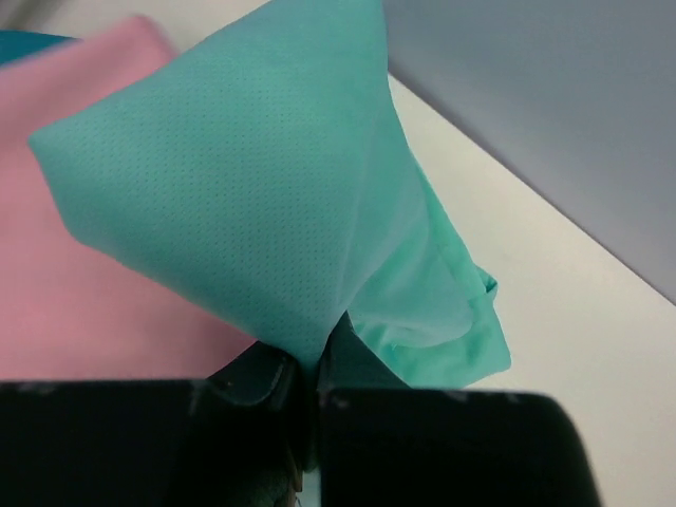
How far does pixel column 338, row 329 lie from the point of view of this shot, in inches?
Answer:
4.3 inches.
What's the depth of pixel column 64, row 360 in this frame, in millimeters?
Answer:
166 millimeters.
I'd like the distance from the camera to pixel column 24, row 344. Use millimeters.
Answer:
163 millimeters.
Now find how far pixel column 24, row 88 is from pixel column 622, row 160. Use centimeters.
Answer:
29.5 centimeters.
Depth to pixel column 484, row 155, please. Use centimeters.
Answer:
29.2 centimeters.
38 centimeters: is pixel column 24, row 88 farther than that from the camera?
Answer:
No.
